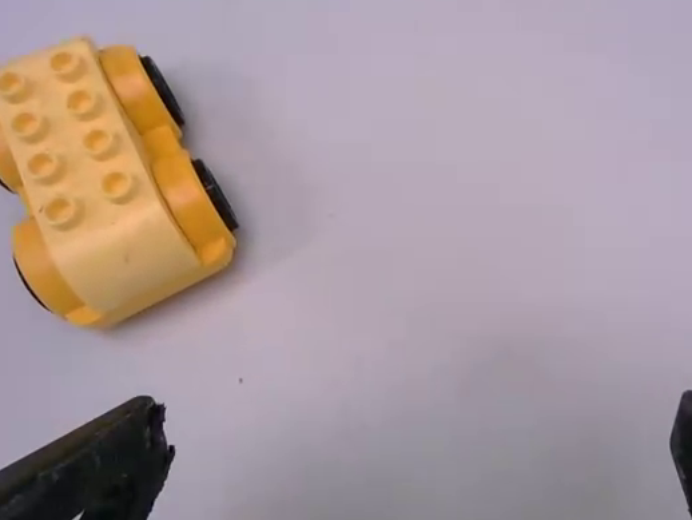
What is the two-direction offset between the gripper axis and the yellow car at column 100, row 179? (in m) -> left 0.089 metres, up 0.022 metres
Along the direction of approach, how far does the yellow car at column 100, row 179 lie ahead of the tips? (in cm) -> 6.7 centimetres
